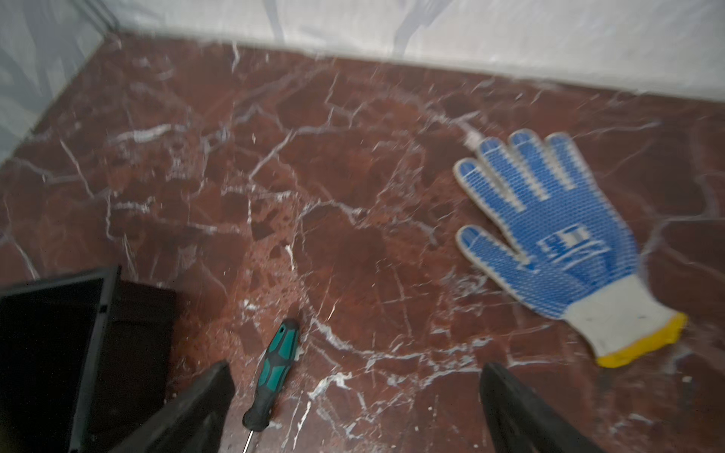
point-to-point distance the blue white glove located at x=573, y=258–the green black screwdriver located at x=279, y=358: 27.9cm.
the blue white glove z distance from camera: 23.4cm.
